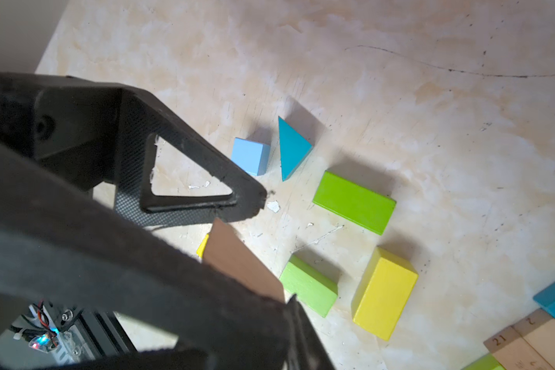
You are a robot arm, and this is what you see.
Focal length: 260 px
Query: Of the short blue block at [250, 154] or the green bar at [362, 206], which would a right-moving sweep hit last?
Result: The green bar.
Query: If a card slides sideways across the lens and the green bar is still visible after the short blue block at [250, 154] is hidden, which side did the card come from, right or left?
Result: Left.
